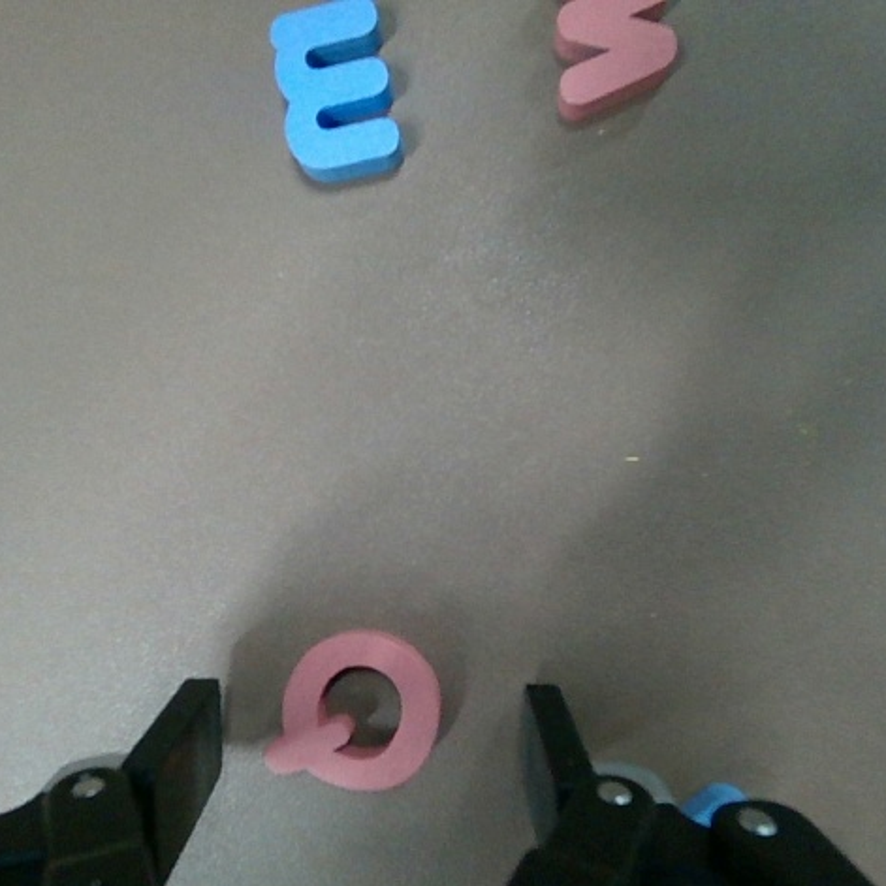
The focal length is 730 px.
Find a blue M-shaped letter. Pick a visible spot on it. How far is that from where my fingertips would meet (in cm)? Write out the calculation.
Where the fingertips would meet: pixel (370, 735), depth ≈ 16.4 cm
Blue M-shaped letter: pixel (332, 79), depth ≈ 15.6 cm
Ahead = object depth - fingertip depth = 15.6 - 16.4 = -0.8 cm
Right of the fingertips ≈ -0.8 cm
Down from the fingertips ≈ -14.4 cm
Distance = sqrt(ahead^2 + right^2 + down^2) = sqrt((-0.8)^2 + (-0.8)^2 + (-14.4)^2) = 14.4 cm
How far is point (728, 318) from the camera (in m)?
0.153
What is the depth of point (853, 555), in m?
0.148
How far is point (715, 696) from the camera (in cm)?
15.0
